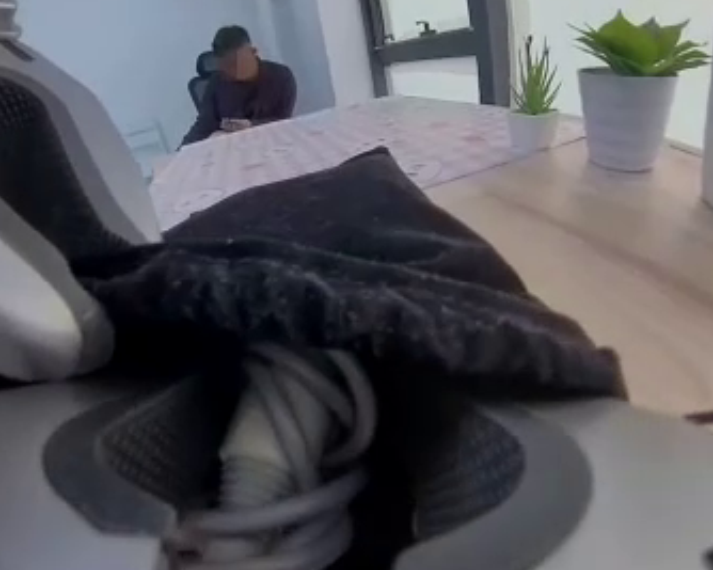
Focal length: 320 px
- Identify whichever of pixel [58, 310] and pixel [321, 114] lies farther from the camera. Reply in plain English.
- Ranking pixel [58, 310] and pixel [321, 114] by depth, the farther comes out as pixel [321, 114].
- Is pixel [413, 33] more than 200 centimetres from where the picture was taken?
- no
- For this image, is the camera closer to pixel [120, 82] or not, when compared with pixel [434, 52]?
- no
